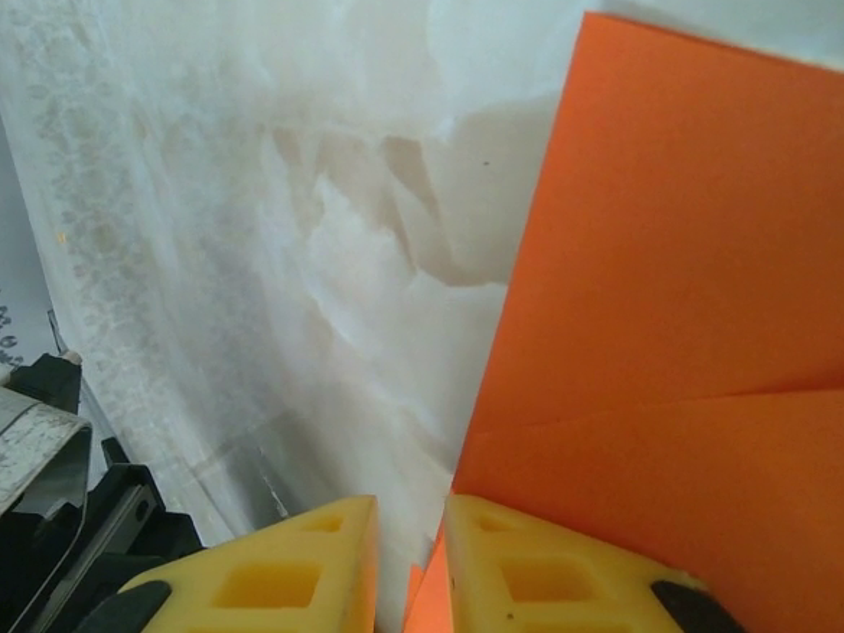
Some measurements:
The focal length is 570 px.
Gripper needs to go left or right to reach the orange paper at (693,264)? Right
